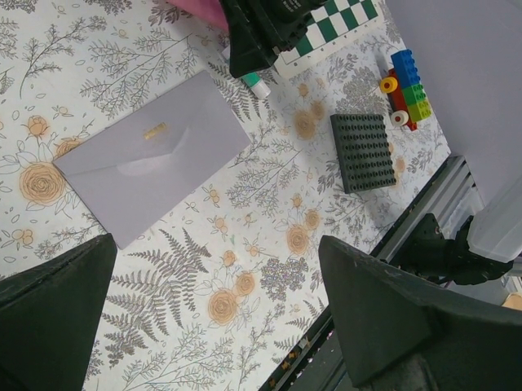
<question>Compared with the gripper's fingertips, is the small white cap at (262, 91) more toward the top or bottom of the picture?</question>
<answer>top</answer>
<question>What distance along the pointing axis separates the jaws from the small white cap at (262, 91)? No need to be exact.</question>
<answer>0.33 metres</answer>
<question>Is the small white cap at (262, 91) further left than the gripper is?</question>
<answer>no</answer>
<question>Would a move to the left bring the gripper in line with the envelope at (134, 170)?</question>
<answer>yes</answer>
